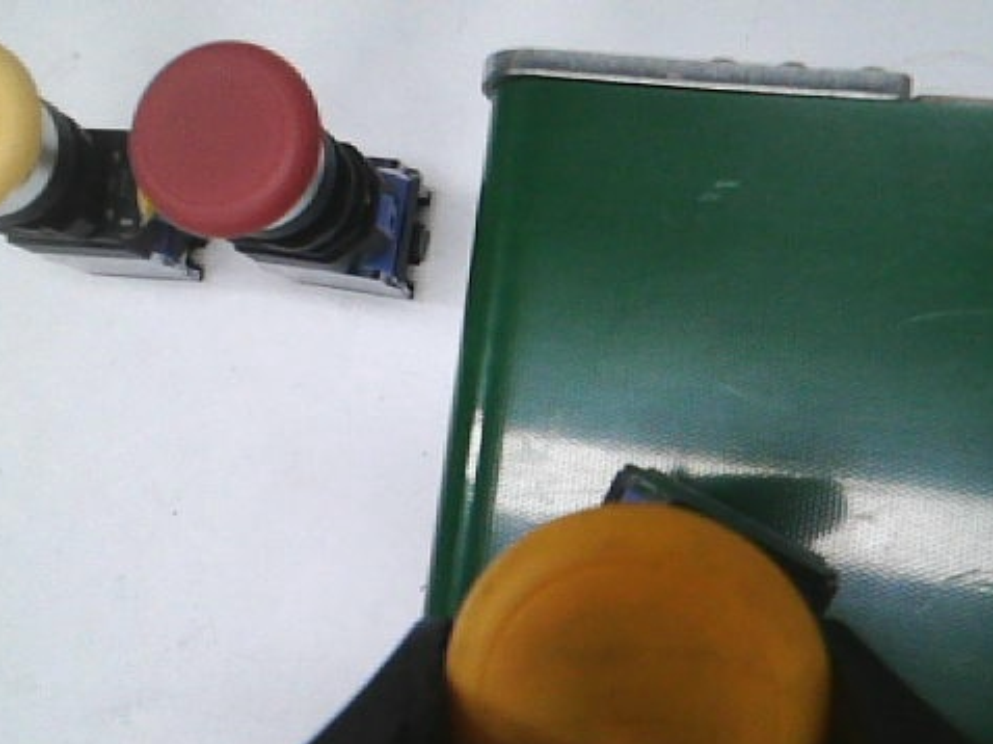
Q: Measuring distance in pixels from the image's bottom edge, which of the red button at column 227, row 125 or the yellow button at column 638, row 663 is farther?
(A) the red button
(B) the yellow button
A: (A)
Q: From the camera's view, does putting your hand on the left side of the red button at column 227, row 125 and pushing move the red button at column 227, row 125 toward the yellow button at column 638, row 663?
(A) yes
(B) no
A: (A)
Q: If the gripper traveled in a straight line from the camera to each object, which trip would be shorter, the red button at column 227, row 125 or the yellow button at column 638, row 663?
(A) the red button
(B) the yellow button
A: (B)
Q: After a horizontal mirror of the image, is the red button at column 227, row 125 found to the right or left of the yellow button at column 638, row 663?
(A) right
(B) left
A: (A)
